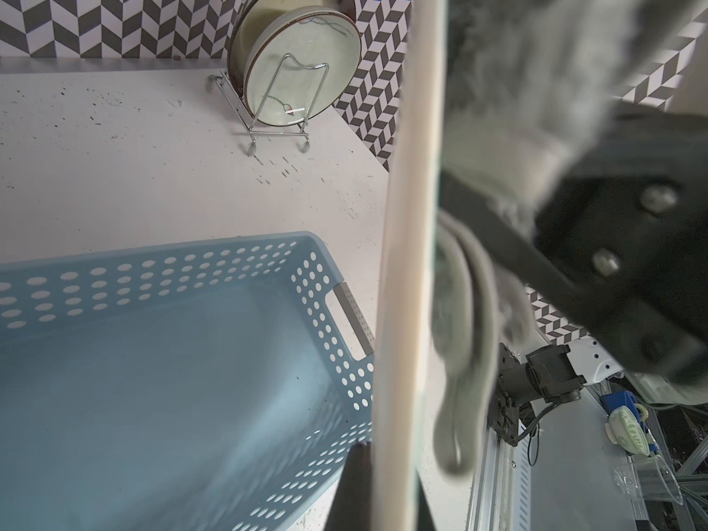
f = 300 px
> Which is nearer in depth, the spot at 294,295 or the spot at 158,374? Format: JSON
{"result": "spot at 158,374"}
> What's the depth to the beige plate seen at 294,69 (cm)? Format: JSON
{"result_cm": 39.9}
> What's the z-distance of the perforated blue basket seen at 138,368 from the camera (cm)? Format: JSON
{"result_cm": 25.5}
